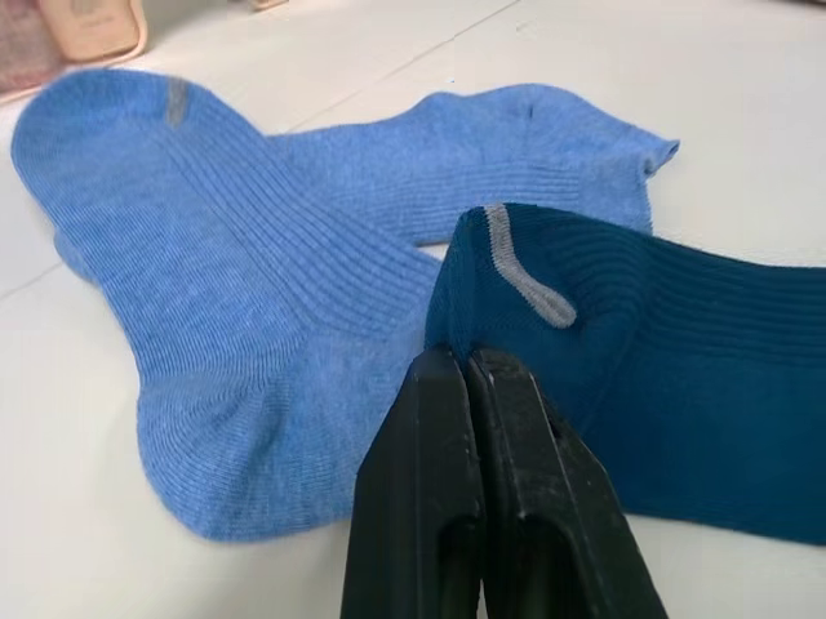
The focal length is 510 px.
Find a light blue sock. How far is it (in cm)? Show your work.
Location: (525, 142)
Endpoints: (293, 173), (672, 153)
Apparent size = √((672 − 293)² + (173 − 153)²) = 380 px
True size ≈ 14.0 cm
Depth = focal length × true size ÷ apparent size = 510 × 14.0 ÷ 380 = 18.8 cm
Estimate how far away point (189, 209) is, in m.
0.172
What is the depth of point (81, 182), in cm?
17.9
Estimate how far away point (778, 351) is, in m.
0.127
